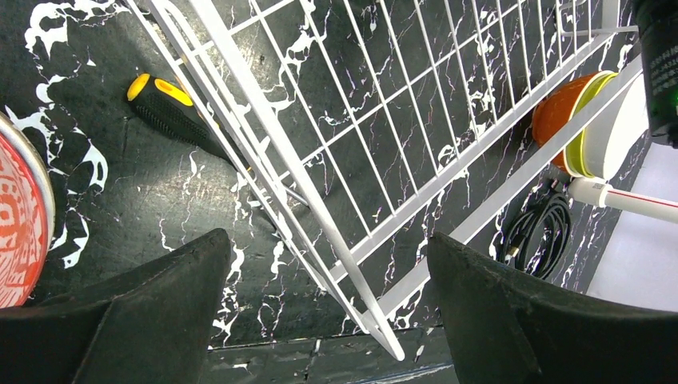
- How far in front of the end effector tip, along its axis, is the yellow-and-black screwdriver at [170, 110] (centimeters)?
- about 7.8 centimeters
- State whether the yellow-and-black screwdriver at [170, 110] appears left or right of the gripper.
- left
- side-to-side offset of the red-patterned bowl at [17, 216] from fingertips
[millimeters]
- 138 millimeters to the left
